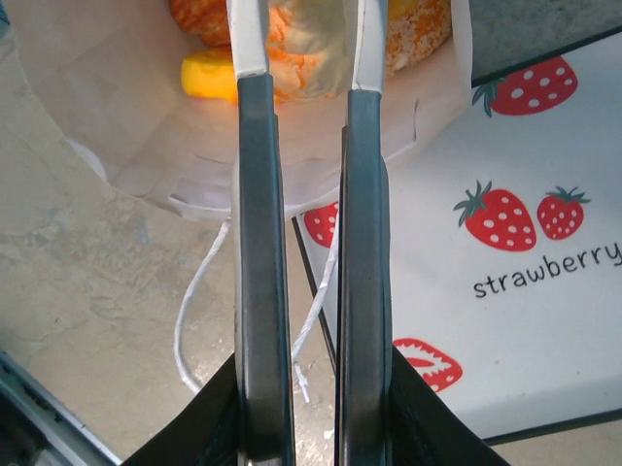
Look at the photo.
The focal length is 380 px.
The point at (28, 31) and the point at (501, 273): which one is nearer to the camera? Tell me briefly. Closer: the point at (28, 31)
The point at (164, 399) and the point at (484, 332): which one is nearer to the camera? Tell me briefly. Closer: the point at (484, 332)
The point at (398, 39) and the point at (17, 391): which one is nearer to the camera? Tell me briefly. Closer: the point at (398, 39)
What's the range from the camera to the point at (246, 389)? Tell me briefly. The camera is 6.8 centimeters from the point at (246, 389).
